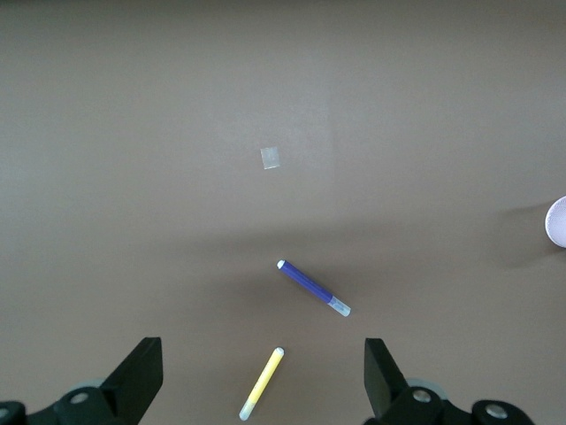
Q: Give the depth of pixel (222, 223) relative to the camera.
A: Close to 0.516 m.
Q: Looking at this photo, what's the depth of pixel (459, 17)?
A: Its depth is about 0.475 m.
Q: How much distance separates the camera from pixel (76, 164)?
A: I'd estimate 0.507 m.
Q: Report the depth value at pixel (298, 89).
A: It's about 0.490 m away.
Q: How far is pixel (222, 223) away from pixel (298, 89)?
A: Around 0.224 m.
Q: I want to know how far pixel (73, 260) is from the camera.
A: Estimated at 0.526 m.
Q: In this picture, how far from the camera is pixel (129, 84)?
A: Estimated at 0.491 m.
